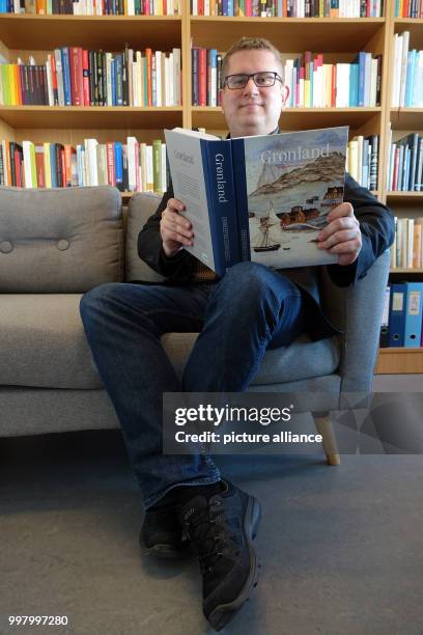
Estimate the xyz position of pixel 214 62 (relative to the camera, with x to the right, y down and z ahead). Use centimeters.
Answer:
(1, -108, 190)

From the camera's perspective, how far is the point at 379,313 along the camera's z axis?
1009 mm

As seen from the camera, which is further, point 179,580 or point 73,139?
point 73,139

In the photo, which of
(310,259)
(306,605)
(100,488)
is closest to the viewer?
(306,605)

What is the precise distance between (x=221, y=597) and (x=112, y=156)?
181 cm

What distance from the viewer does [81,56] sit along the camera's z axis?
1.90 m

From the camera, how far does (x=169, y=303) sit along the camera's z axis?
3.07ft

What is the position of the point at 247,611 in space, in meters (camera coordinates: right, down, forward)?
(0.05, 0.42, 0.65)

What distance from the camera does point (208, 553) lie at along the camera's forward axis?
66 cm

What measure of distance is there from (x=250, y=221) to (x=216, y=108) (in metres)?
1.35

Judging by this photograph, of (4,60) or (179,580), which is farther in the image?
(4,60)

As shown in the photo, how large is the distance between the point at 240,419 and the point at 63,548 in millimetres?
384

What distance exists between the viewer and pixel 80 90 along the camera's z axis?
1.92 m

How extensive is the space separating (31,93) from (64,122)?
0.21 meters

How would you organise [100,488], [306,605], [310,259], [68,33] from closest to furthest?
[306,605], [310,259], [100,488], [68,33]

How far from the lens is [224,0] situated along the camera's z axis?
1.86 m

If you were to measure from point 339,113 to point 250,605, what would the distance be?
1.95 meters

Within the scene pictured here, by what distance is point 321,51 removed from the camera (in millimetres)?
2141

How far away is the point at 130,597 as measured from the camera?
672 mm

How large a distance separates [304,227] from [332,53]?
185 cm

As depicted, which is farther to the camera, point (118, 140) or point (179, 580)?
point (118, 140)

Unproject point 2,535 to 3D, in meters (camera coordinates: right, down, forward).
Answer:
(-0.39, 0.40, 0.83)

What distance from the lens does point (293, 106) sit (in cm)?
195
